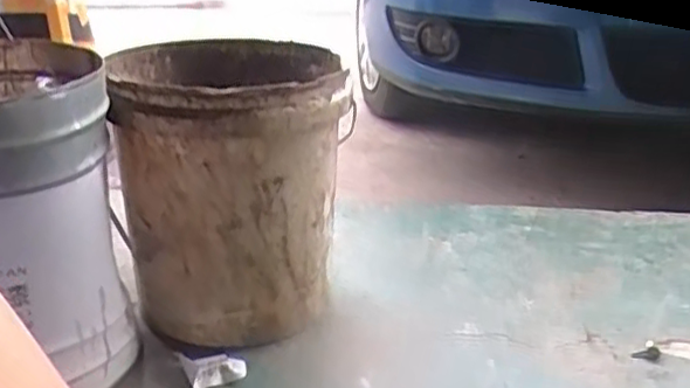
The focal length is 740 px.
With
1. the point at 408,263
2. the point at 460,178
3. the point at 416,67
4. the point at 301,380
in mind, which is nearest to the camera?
the point at 301,380

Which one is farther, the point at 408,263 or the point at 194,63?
the point at 408,263

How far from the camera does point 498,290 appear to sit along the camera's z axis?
1.002 m

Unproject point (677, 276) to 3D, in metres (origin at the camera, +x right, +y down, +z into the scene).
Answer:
(0.455, 0.113, 1.010)

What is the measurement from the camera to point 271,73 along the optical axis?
0.938m

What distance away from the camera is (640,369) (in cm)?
83.2

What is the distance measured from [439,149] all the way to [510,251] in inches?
23.78

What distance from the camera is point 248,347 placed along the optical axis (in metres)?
0.868

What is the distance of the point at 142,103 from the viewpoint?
735 millimetres

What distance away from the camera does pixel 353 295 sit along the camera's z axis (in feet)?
3.389

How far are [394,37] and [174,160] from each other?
839 mm

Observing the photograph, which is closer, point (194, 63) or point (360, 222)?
point (194, 63)

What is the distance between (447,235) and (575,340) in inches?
12.50

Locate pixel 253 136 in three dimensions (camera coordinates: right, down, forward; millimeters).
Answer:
(-90, -57, 724)

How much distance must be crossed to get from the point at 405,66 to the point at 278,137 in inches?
29.86

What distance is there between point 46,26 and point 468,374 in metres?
0.998

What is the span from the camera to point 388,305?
3.267 ft

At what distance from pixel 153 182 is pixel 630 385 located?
58.0 cm

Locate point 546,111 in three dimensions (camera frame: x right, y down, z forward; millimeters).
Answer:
(338, -138, 1239)

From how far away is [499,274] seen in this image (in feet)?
3.487

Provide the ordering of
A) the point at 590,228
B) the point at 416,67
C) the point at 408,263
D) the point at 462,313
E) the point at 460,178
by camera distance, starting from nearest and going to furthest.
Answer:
the point at 462,313, the point at 408,263, the point at 590,228, the point at 416,67, the point at 460,178

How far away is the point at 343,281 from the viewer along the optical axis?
3.469 ft
